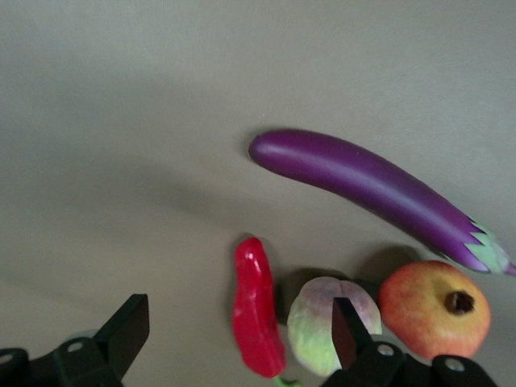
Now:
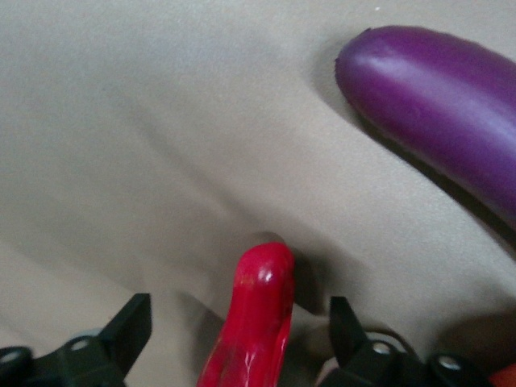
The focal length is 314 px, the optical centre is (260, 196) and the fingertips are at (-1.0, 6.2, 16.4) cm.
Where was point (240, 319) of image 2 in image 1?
[243, 282]
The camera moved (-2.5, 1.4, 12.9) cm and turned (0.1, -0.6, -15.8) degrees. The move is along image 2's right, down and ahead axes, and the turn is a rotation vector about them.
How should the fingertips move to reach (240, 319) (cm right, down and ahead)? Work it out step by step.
Same point in image 1: (243, 282)
Lens distortion: small
Without the rotation = (243, 282) rotated by (-0.1, 0.6, 15.8) degrees = (223, 275)
Disparity in y = 275 - 319 = -44 px
Pixels from centre = 275 - 196 = 79 px
Depth = (focal length * move down - pixels from centre * move ahead) / disparity = (314 * 1.4 - 79 * 12.9) / (-44) = (439.6 - 1019.1) / (-44) = -579.5 / (-44) = 13.2 cm
Right of the camera = (x - centre x) * depth / focal length = (240 - 260) * 13.2 / 314 = -0.8 cm
Down from the camera = (y - centre y) * depth / focal length = (319 - 196) * 13.2 / 314 = 5.2 cm
Offset = (right, down, depth) - fingertips = (-0.8, 5.2, 13.2) - (-1.0, 6.2, 16.4) = (0.2, -1.0, -3.2) cm
Between the fingers? maybe
